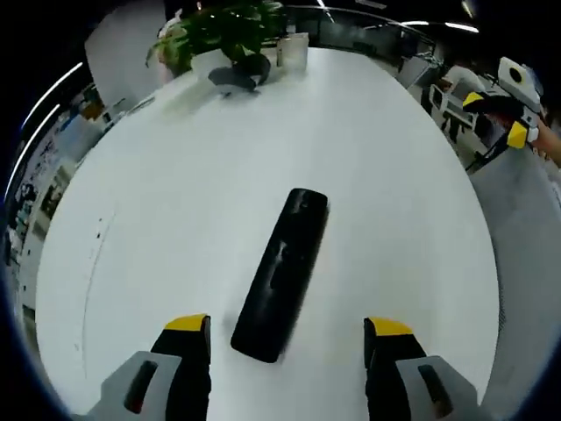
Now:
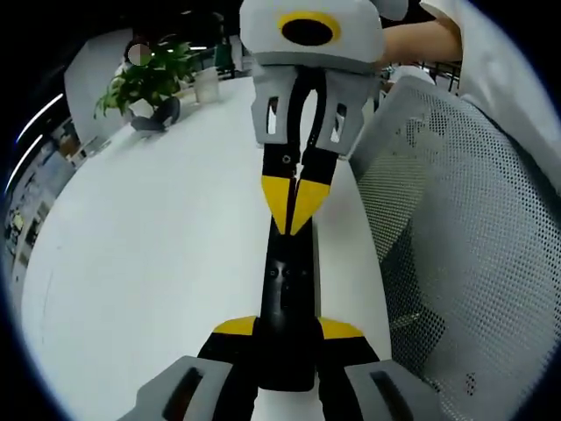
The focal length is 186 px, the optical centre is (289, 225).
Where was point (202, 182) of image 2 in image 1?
[383, 182]
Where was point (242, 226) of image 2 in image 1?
[441, 244]
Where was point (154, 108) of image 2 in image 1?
[233, 62]
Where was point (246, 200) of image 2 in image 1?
[434, 216]
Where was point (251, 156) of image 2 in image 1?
[411, 160]
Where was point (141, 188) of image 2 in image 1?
[275, 164]
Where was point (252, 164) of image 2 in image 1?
[418, 172]
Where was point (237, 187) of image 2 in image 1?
[421, 198]
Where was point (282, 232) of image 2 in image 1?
moved
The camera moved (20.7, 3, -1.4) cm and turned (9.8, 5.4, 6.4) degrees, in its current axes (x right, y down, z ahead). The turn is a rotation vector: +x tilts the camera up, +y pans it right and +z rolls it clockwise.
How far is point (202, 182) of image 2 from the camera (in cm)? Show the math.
In image 1: (383, 182)
Lens distortion: too large to triangulate
Depth by eye: about 22.9 cm
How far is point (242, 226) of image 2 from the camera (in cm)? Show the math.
In image 1: (441, 244)
Lens distortion: too large to triangulate
Depth by eye: about 18.3 cm
